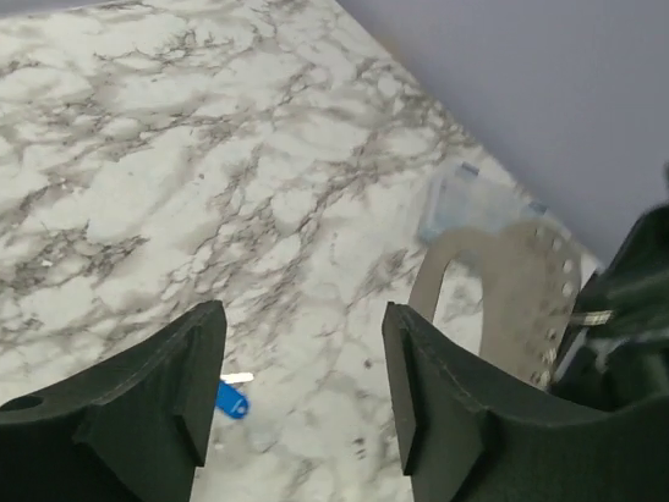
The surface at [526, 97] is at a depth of 747 millimetres.
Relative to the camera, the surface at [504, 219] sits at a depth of 663 millimetres.
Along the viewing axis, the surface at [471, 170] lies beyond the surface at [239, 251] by 174 millimetres.
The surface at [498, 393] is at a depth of 79 millimetres.
